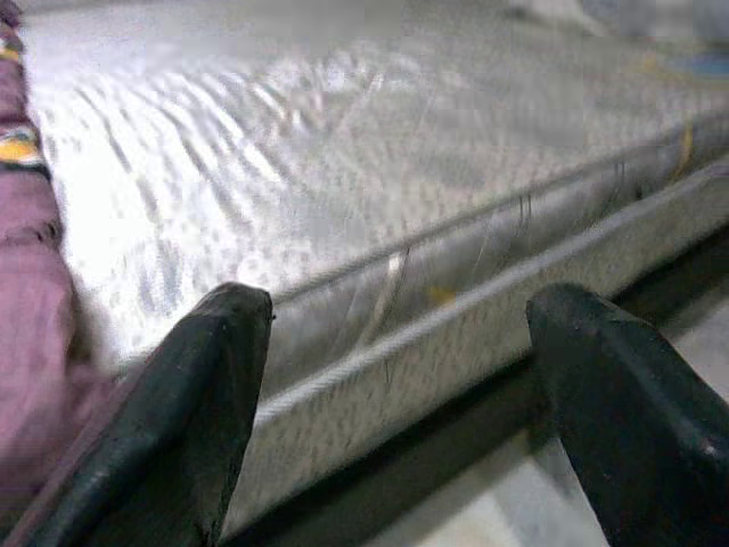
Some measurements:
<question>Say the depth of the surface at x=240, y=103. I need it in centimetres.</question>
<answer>65.5 centimetres or so.</answer>
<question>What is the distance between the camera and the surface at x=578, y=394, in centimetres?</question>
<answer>8.2 centimetres.</answer>
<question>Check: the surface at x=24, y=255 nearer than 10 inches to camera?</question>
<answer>No.</answer>
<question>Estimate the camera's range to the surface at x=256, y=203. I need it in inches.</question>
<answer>It's about 17.5 inches away.</answer>
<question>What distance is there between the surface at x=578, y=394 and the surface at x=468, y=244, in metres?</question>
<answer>Around 0.333 metres, point to point.</answer>
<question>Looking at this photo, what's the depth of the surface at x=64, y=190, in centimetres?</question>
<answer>It's 47.6 centimetres away.</answer>
